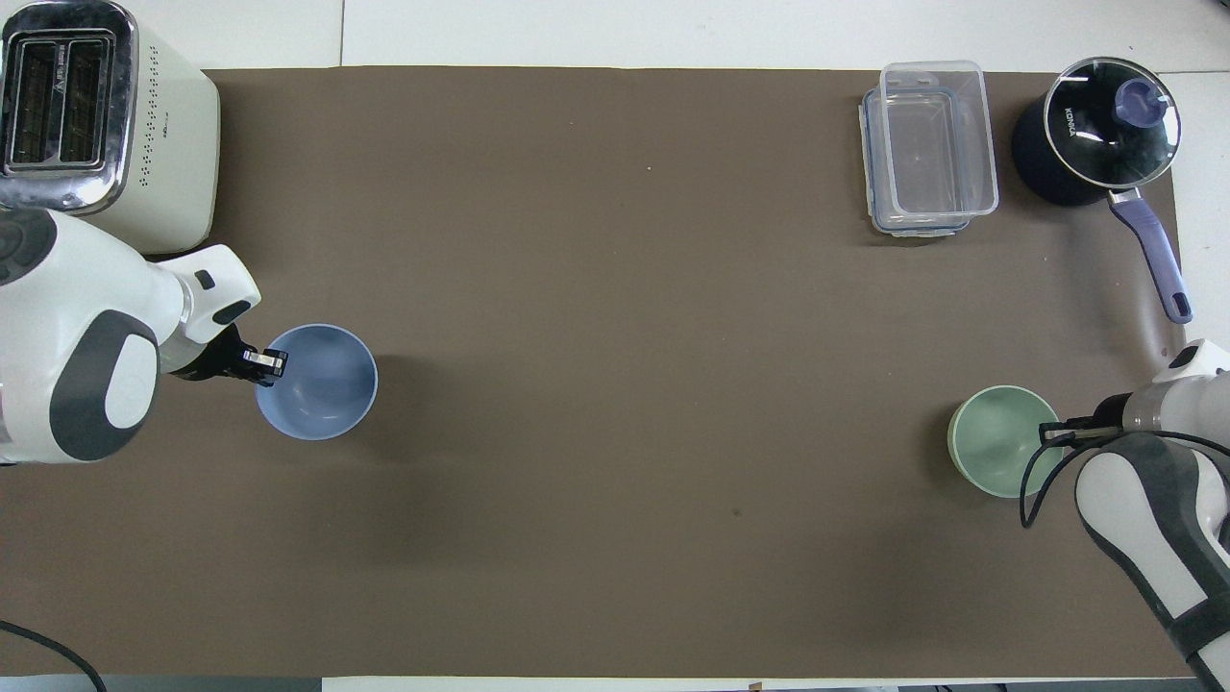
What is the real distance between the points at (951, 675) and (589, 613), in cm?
45.3
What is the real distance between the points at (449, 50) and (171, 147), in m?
0.367
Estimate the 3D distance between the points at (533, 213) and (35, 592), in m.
0.781
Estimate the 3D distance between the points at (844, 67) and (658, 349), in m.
0.464
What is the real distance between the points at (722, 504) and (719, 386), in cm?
14.9
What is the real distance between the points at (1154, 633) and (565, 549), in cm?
73.7
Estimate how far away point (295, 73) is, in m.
0.907
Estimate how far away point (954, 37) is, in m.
0.907
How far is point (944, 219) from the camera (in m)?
0.870
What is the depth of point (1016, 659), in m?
0.813
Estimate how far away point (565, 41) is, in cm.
90.7
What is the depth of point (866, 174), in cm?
87.2
